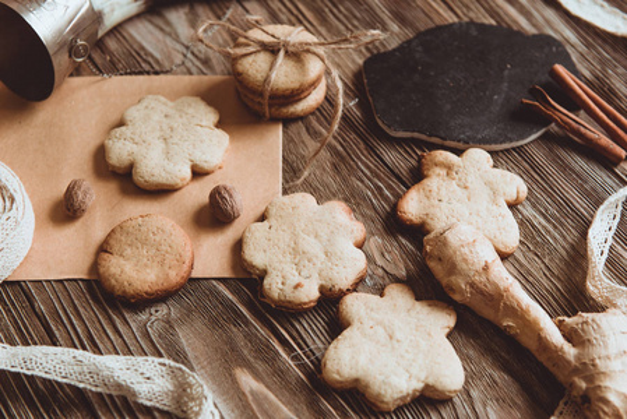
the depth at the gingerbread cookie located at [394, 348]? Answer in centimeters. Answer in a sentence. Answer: The gingerbread cookie located at [394, 348] is at a depth of 44.2 centimeters.
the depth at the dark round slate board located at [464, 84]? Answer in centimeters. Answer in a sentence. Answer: The dark round slate board located at [464, 84] is at a depth of 52.4 centimeters.
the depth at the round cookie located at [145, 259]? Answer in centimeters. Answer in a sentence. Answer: The round cookie located at [145, 259] is at a depth of 46.3 centimeters.
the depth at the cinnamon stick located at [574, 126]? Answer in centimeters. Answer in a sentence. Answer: The cinnamon stick located at [574, 126] is at a depth of 50.5 centimeters.
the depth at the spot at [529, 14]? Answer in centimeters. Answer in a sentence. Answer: The spot at [529, 14] is at a depth of 56.1 centimeters.
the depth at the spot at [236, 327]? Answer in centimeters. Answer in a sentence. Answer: The spot at [236, 327] is at a depth of 46.2 centimeters.
